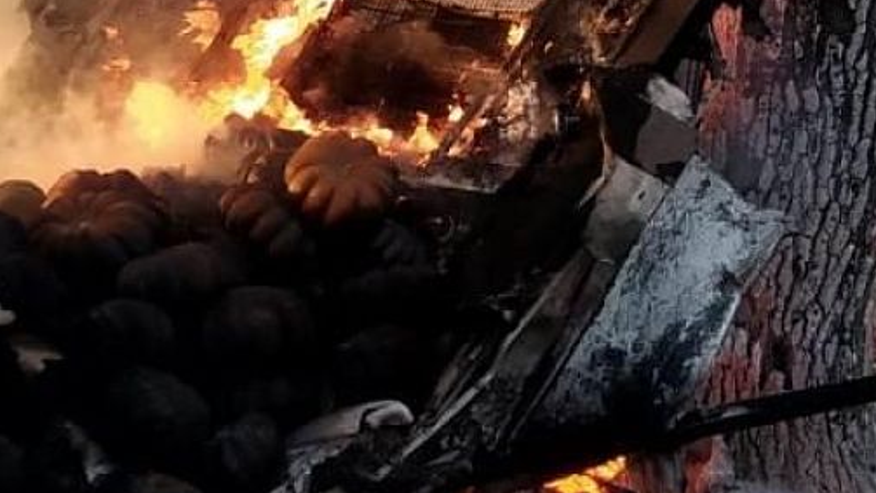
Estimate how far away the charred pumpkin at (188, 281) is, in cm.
447.7
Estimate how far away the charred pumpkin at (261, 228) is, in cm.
483.0
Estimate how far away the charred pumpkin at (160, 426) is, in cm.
413.7
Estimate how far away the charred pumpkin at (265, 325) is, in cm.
446.5
